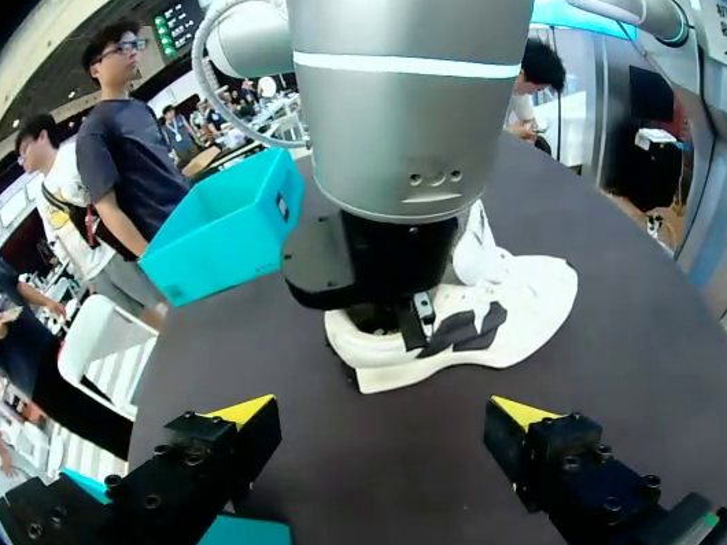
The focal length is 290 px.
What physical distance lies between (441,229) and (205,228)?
0.41 meters

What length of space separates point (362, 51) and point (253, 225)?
41.7 centimetres

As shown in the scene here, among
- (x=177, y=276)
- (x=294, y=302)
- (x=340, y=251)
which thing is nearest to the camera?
(x=340, y=251)

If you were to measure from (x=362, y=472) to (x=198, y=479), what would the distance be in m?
0.24

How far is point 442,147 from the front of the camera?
0.322ft

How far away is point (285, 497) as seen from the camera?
0.23m

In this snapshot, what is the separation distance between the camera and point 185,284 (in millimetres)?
504

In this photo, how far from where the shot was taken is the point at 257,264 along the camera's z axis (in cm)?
49.9

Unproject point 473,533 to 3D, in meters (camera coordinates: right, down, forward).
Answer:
(0.093, 0.228, 0.163)

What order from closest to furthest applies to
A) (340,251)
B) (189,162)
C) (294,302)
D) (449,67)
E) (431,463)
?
(449,67) < (340,251) < (431,463) < (294,302) < (189,162)

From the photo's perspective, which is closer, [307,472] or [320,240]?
[320,240]

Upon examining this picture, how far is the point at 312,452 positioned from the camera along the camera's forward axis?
0.871 feet

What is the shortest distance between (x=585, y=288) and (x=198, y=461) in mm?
423

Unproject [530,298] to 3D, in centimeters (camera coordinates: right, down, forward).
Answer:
(16.5, 2.4, 25.4)

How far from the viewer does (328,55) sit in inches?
2.99

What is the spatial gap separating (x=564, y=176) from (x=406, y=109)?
62.0cm

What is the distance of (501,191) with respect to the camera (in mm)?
511

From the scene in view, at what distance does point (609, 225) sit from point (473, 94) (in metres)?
0.49

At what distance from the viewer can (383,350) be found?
0.846 feet

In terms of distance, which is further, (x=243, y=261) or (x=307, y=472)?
(x=243, y=261)

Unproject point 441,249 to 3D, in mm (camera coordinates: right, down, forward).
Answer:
(48, -15, 176)

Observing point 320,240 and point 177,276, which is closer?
point 320,240

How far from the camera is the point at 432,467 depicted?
224mm
